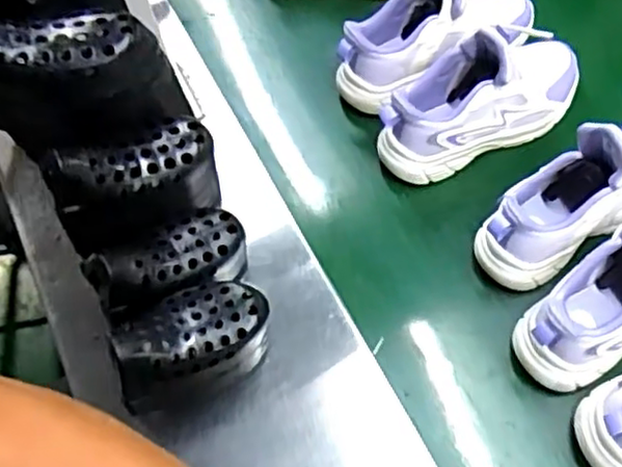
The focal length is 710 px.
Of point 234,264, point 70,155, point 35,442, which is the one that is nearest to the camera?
point 35,442

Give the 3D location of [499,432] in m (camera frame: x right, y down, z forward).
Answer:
(0.171, 0.178, 0.636)

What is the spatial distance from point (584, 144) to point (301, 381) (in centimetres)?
33.2

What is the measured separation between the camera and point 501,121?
0.723 metres

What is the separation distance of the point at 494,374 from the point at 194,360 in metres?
0.280

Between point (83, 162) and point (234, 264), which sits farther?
point (234, 264)

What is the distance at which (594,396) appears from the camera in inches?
23.59

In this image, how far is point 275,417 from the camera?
0.630m

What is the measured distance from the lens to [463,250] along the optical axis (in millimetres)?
709

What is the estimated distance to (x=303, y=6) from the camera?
0.914 meters

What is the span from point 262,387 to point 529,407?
0.790 ft

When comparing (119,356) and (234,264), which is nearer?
(119,356)

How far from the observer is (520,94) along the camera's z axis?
2.342ft

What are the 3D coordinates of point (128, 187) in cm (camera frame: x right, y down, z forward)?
(-15.2, -4.0, 63.5)

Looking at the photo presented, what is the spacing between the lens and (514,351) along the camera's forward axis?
0.636m

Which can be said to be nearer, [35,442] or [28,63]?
[35,442]

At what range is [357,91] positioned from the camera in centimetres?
78.6

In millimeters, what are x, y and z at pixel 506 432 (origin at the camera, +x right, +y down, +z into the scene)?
(177, 178, 635)

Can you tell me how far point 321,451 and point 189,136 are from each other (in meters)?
0.294

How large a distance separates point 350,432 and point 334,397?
33 millimetres

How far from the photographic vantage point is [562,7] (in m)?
0.985

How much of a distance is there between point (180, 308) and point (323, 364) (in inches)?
5.62

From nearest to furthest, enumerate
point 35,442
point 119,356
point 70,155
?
point 35,442 → point 119,356 → point 70,155
